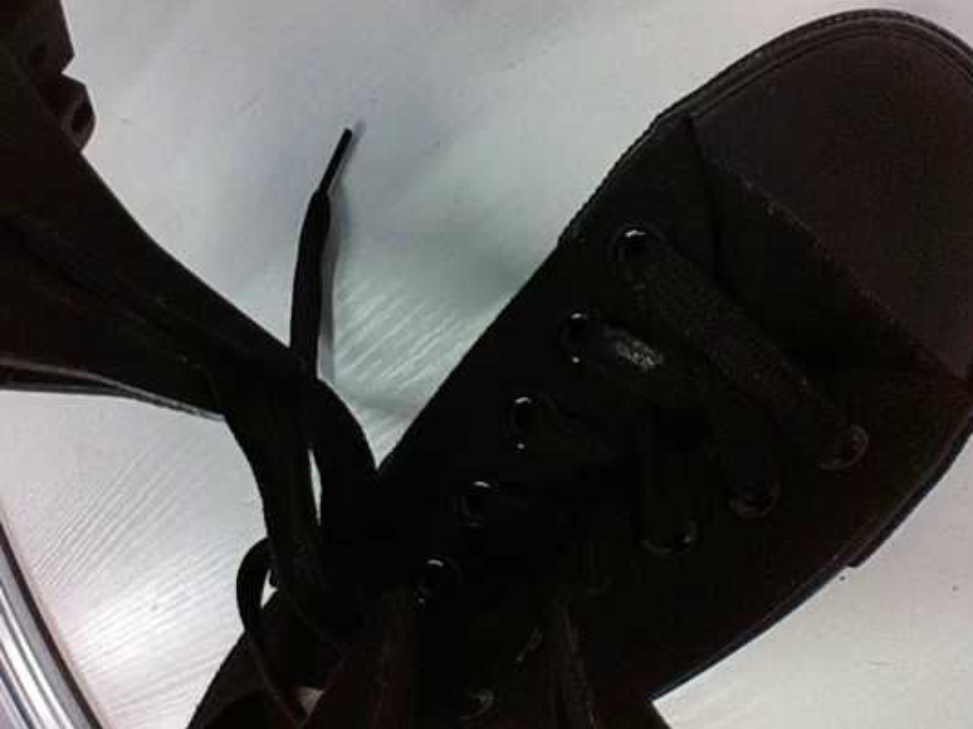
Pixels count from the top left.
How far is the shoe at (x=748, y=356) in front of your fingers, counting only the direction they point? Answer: approx. 1.4 cm
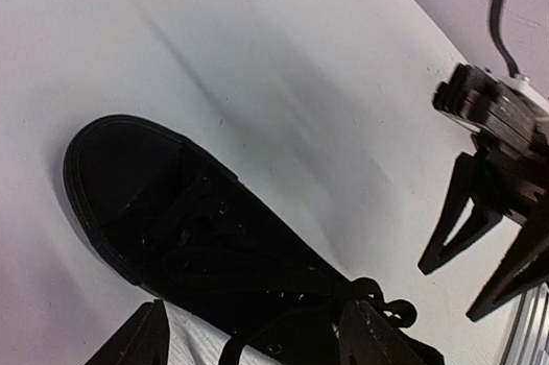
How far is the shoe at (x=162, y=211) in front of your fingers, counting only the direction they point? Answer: approx. 7.4 cm
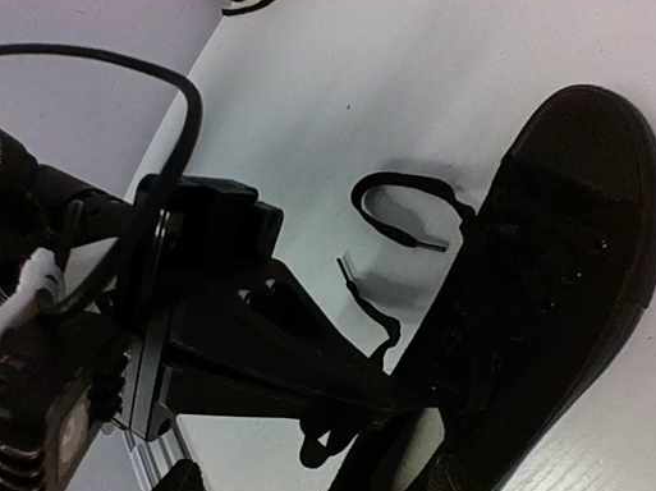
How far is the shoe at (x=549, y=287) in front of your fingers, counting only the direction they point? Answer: approx. 7.8 cm
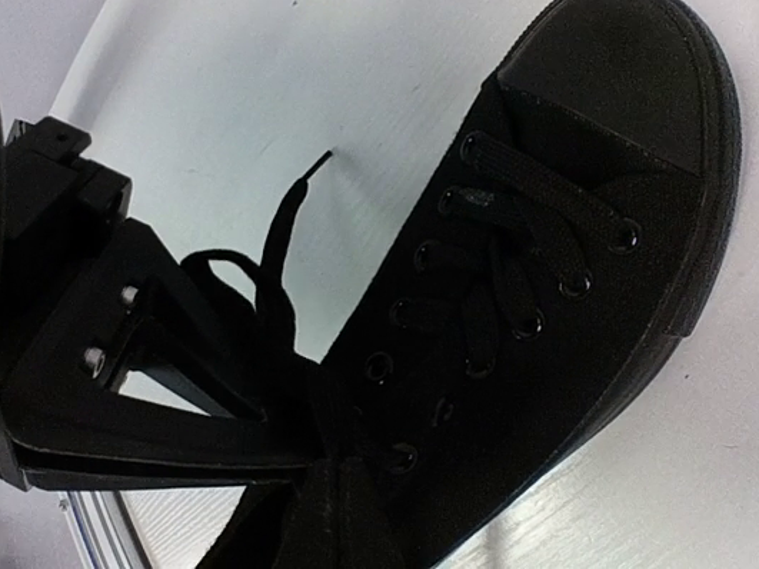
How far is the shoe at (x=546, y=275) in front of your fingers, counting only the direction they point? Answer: approx. 3.7 cm
